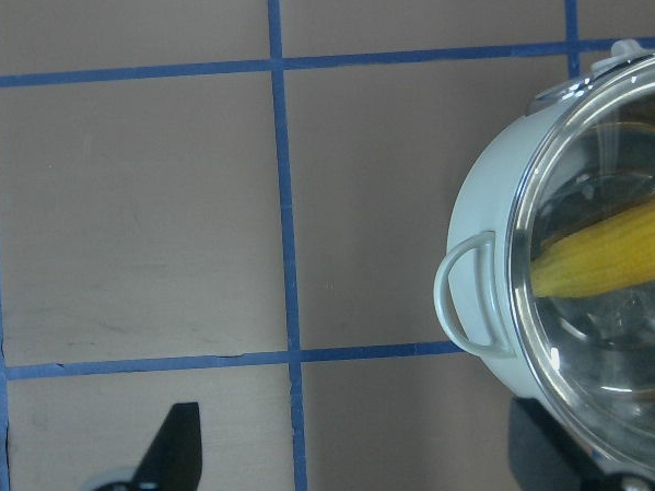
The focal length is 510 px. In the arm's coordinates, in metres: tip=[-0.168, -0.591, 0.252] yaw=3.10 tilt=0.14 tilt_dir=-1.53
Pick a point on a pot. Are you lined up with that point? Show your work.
Pot: at (482, 206)
Where the gripper would land: (330, 312)
Error right in the image ≈ 0.093 m
Error up in the image ≈ 0.078 m
Image right, in the arm's axes = (cos(yaw), sin(yaw)) = (cos(3.10), sin(3.10)) = (-0.999, 0.042)
Image up, in the arm's axes = (-sin(yaw), cos(yaw)) = (-0.042, -0.999)
Move = error right * image right + error up * image up = 0.093 * (-0.999, 0.042) + 0.078 * (-0.042, -0.999) = (-0.096, -0.074) m
New position = tip + move = (-0.168, -0.591) + (-0.096, -0.074) = (-0.264, -0.665) m
Length of the move = sqrt((-0.096)^2 + (-0.074)^2) = 0.121 m
Lined up (within 0.02 m)? 0.121 >= 0.02, so no
